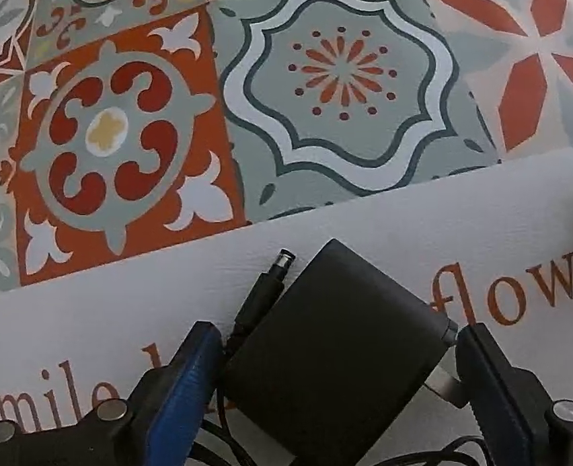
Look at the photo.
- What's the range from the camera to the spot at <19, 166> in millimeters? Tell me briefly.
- Depth: 144 mm.
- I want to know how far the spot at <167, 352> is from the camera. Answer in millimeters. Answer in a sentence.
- I'd say 125 mm.
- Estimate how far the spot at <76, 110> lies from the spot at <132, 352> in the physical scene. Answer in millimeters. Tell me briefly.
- Best guess: 96 mm.
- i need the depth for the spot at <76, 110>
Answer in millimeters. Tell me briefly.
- 147 mm, roughly.
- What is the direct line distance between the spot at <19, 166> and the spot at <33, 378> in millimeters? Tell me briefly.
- approx 83 mm
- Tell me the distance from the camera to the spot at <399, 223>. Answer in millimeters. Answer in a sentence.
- It's roughly 130 mm from the lens.
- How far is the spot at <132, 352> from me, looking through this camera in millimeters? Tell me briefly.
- Looks like 126 mm.
